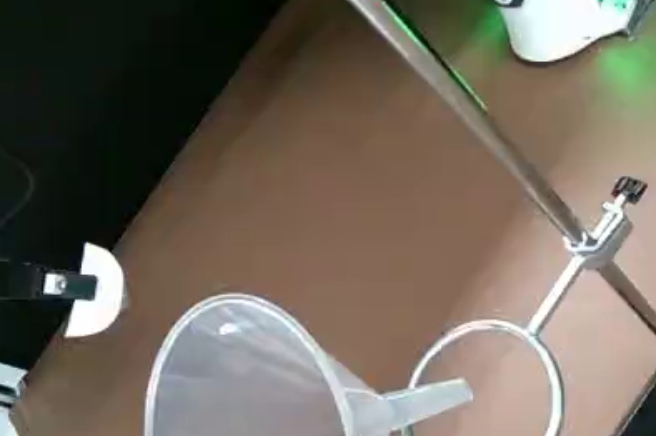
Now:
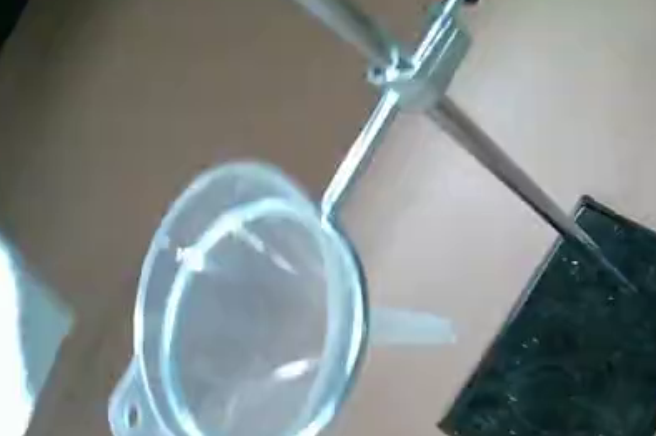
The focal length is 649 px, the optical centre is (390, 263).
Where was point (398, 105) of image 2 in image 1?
[583, 265]
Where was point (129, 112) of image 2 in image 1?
[278, 229]
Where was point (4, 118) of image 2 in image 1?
[165, 226]
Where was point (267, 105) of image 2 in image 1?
[403, 232]
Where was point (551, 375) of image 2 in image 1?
out of view
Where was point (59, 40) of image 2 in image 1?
[220, 165]
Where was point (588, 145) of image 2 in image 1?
out of view
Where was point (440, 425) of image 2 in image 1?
out of view
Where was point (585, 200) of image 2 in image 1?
out of view
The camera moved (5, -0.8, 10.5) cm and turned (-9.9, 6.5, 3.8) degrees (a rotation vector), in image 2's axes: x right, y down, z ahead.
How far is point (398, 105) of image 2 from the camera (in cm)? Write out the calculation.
Same point in image 1: (583, 265)
Lens distortion: small
Corrected for the turn = (583, 265) rotated by (9.9, -6.5, -3.8) degrees = (503, 143)
Parallax in x = 503 − 398 = 105 px
Pixels from centre = 503 − 390 = 113 px
Depth = (focal length × move right − pixels from centre × move ahead) ÷ parallax = (649 × 5 − 113 × 10.5) ÷ 105 = (3245 − 1186.5) ÷ 105 = 2058.5 ÷ 105 = 19.6 cm
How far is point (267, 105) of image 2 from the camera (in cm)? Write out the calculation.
Same point in image 1: (403, 232)
Lens distortion: small
Corrected for the turn = (403, 232) rotated by (9.9, -6.5, -3.8) degrees = (323, 119)
Parallax in x = 323 − 267 = 56 px
Pixels from centre = 323 − 390 = -67 px
Depth = (focal length × move right − pixels from centre × move ahead) ÷ parallax = (649 × 5 − (-67) × 10.5) ÷ 56 = (3245 − (-703.5)) ÷ 56 = 3948.5 ÷ 56 = 70.5 cm
